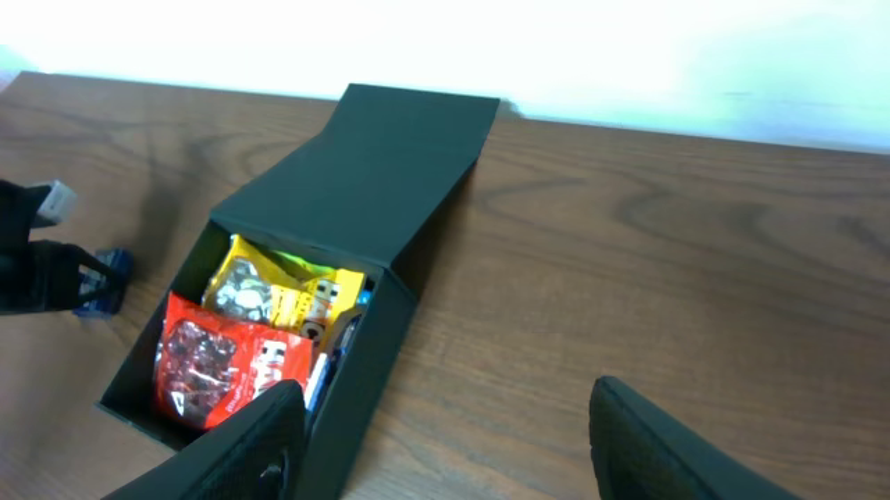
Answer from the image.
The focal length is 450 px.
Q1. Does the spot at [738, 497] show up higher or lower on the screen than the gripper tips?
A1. Lower

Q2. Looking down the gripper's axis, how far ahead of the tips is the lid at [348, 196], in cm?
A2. Approx. 33.4 centimeters

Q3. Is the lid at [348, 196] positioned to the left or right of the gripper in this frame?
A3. Left

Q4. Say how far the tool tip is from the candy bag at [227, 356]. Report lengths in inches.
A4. Approx. 12.6 inches

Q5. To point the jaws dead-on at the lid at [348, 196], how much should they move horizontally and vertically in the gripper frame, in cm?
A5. 8.9 centimeters to the left, 6.1 centimeters down

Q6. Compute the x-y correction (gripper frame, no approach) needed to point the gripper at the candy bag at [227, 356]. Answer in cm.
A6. 17.3 centimeters to the left, 15.8 centimeters down

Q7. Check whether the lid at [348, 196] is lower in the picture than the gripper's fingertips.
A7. No

